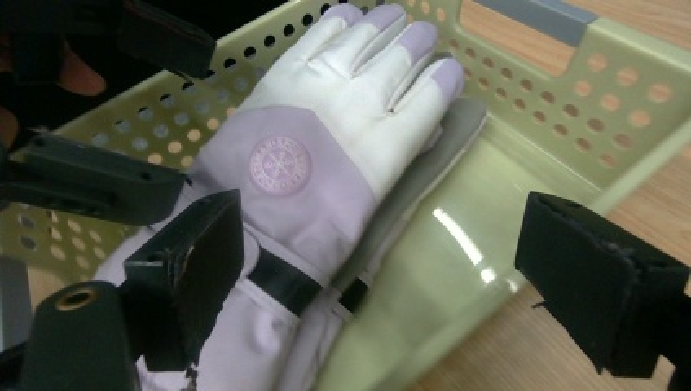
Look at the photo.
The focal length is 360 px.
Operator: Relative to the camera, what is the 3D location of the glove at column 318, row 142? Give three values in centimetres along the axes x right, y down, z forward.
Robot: (-1.3, -2.6, 17.8)
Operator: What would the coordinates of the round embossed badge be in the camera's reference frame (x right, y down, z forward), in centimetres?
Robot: (-3.2, -1.8, 17.3)
